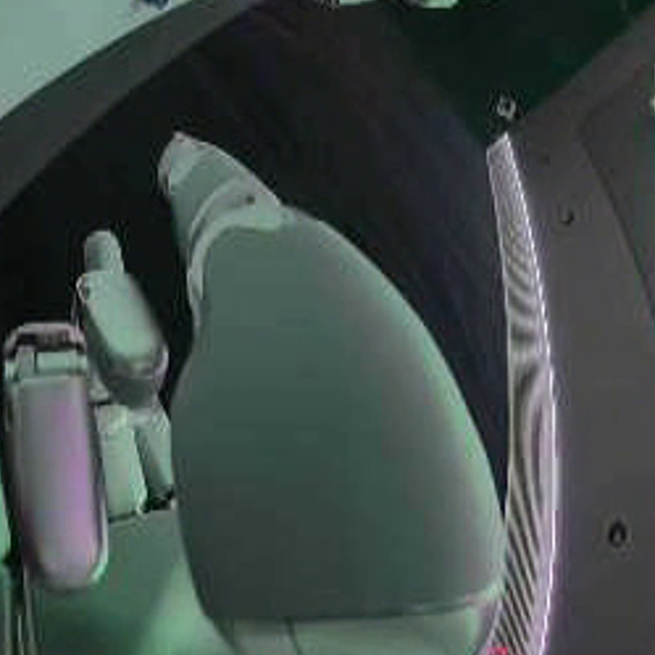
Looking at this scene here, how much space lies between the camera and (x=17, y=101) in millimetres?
140

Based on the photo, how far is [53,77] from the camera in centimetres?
16.3

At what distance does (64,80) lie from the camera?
0.182 metres

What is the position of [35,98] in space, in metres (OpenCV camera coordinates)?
(-0.189, -0.128, 0.161)

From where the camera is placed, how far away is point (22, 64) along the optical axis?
0.125 m

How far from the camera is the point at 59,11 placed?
5.06 inches

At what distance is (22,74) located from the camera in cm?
13.1

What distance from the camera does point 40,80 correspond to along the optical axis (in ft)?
0.495

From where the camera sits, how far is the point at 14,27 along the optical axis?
10.2 centimetres

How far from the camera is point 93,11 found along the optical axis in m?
0.159
